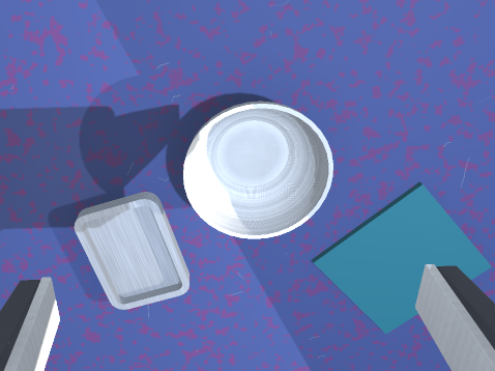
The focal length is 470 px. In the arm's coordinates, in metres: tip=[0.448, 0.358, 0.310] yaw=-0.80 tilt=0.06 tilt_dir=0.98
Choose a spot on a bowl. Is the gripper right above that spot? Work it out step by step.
Bowl: pixel (258, 170)
Spot straight below the gripper: (212, 79)
Error right in the image ≈ 0.034 m
Error up in the image ≈ -0.069 m
Image right, in the arm's axes = (cos(yaw), sin(yaw)) = (cos(-0.80), sin(-0.80)) = (0.697, -0.717)
Image up, in the arm's axes = (-sin(yaw), cos(yaw)) = (0.717, 0.697)
Move = error right * image right + error up * image up = 0.034 * (0.697, -0.717) + (-0.069) * (0.717, 0.697) = (-0.026, -0.072) m
New position = tip + move = (0.448, 0.358) + (-0.026, -0.072) = (0.422, 0.286) m
Distance to move = sqrt((-0.026)^2 + (-0.072)^2) = 0.077 m
Lined up (within 0.02 m)? 0.077 >= 0.02, so no
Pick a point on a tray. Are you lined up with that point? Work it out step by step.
Tray: pixel (133, 251)
Spot straight below the gripper: (212, 79)
Error right in the image ≈ -0.065 m
Error up in the image ≈ -0.139 m
Image right, in the arm's axes = (cos(yaw), sin(yaw)) = (cos(-0.80), sin(-0.80)) = (0.697, -0.717)
Image up, in the arm's axes = (-sin(yaw), cos(yaw)) = (0.717, 0.697)
Move = error right * image right + error up * image up = -0.065 * (0.697, -0.717) + (-0.139) * (0.717, 0.697) = (-0.145, -0.050) m
New position = tip + move = (0.448, 0.358) + (-0.145, -0.050) = (0.303, 0.308) m
Distance to move = sqrt((-0.145)^2 + (-0.050)^2) = 0.153 m
Lined up (within 0.02 m)? 0.153 >= 0.02, so no
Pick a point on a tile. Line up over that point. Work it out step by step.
Tile: pixel (398, 256)
Spot straight below the gripper: (212, 79)
Error right in the image ≈ 0.148 m
Error up in the image ≈ -0.148 m
Image right, in the arm's axes = (cos(yaw), sin(yaw)) = (cos(-0.80), sin(-0.80)) = (0.697, -0.717)
Image up, in the arm's axes = (-sin(yaw), cos(yaw)) = (0.717, 0.697)
Move = error right * image right + error up * image up = 0.148 * (0.697, -0.717) + (-0.148) * (0.717, 0.697) = (-0.003, -0.209) m
New position = tip + move = (0.448, 0.358) + (-0.003, -0.209) = (0.445, 0.149) m
Distance to move = sqrt((-0.003)^2 + (-0.209)^2) = 0.209 m
Already lined up (within 0.02 m)? 0.209 >= 0.02, so no
